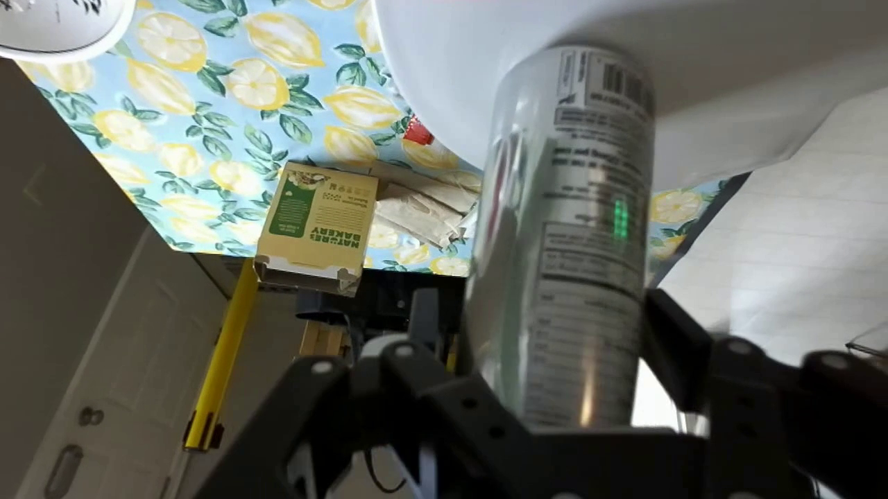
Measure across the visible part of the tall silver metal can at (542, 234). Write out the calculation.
Actual size ~ 5.0 cm
Endpoints: (476, 229), (646, 243)
Apparent size = sqrt((646 - 476)**2 + (243 - 229)**2) = 171 px
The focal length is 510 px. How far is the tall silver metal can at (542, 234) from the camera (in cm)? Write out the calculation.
Distance from the camera = focal length * actual size / apparent size = 510 * 5.0 / 171 = 14.9 cm
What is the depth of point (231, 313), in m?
1.548
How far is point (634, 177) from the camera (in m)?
0.149
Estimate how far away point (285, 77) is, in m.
0.582
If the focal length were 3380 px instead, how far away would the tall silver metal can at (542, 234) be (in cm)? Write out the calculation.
Distance from the camera = focal length * actual size / apparent size = 3380 * 5.0 / 171 = 98.8 cm
